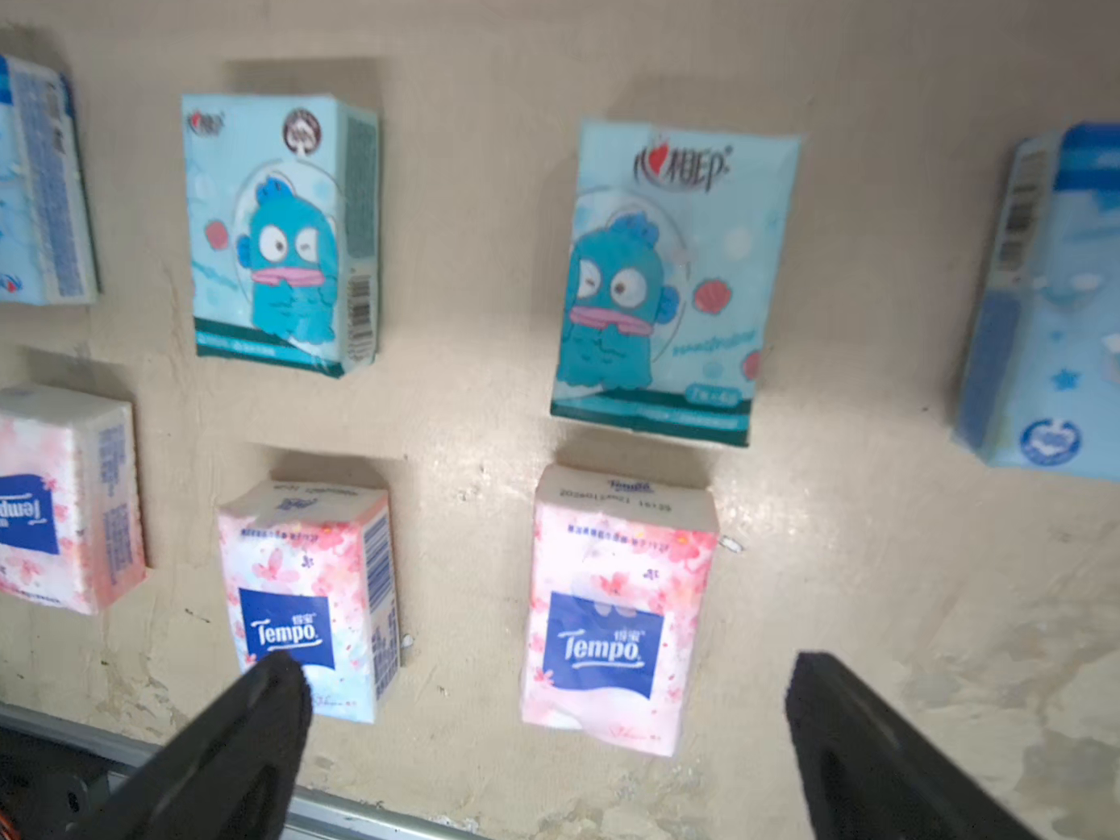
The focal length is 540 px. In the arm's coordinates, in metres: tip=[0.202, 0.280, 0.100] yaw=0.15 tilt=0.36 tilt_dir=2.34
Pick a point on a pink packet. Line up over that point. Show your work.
Pink packet: at (623, 536)
Going straight down, the gripper lands at: (597, 527)
Gap right in the picture ≈ 0.007 m
Gap up in the picture ≈ -0.002 m
Picture right, in the arm's axes = (cos(yaw), sin(yaw)) = (cos(0.15), sin(0.15)) = (0.989, 0.149)
Picture up, in the arm's axes = (-sin(yaw), cos(yaw)) = (-0.149, 0.989)
Move = gap right × picture right + gap up × picture up = 0.007 × (0.989, 0.149) + (-0.002) × (-0.149, 0.989) = (0.007, -0.001) m
New position = tip + move = (0.202, 0.280) + (0.007, -0.001) = (0.209, 0.279) m
Length of the move = √(0.007² + (-0.001)²) = 0.007 m
Lined up to begin with (within 0.02 m)? 0.007 < 0.02, so yes
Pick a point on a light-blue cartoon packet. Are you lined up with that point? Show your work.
Light-blue cartoon packet: at (682, 197)
Going straight down, the gripper lands at: (597, 527)
Gap right in the picture ≈ 0.020 m
Gap up in the picture ≈ 0.083 m
Picture right, in the arm's axes = (cos(yaw), sin(yaw)) = (cos(0.15), sin(0.15)) = (0.989, 0.149)
Picture up, in the arm's axes = (-sin(yaw), cos(yaw)) = (-0.149, 0.989)
Move = gap right × picture right + gap up × picture up = 0.020 × (0.989, 0.149) + 0.083 × (-0.149, 0.989) = (0.007, 0.085) m
New position = tip + move = (0.202, 0.280) + (0.007, 0.085) = (0.209, 0.365) m
Length of the move = √(0.007² + 0.085²) = 0.085 m
Lined up (within 0.02 m)? 0.085 ≥ 0.02, so no
